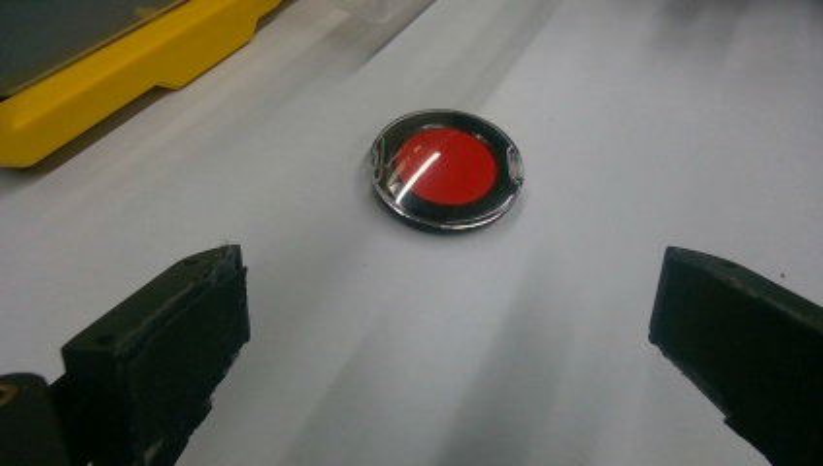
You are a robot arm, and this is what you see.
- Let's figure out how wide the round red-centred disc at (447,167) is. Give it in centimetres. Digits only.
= 4.0
